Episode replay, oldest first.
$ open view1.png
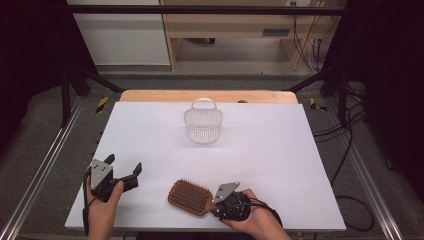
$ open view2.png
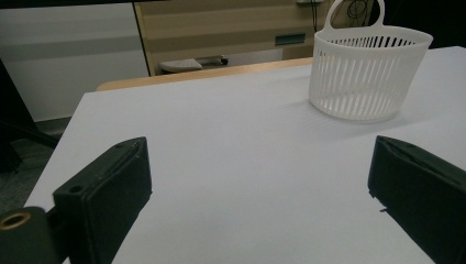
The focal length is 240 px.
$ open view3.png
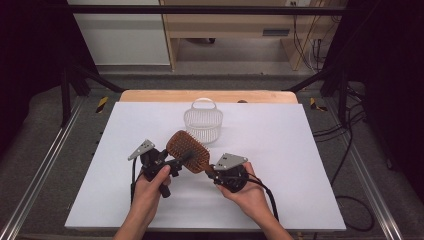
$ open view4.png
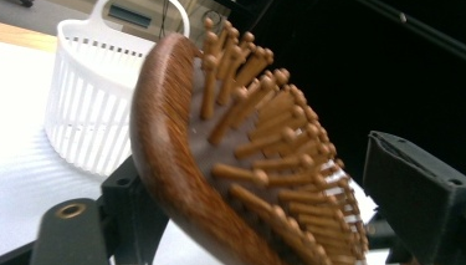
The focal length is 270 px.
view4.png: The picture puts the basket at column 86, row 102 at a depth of 0.18 m.
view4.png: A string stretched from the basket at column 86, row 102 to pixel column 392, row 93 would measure 1.24 m.
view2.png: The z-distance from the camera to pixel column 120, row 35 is 1.22 m.
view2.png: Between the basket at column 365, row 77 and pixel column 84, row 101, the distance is 0.39 m.
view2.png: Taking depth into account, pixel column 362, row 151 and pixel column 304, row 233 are 0.13 m apart.
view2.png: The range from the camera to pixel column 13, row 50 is 1.13 m.
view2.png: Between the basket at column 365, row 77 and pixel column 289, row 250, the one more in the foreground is pixel column 289, row 250.
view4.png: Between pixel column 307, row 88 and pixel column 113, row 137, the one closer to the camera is pixel column 113, row 137.
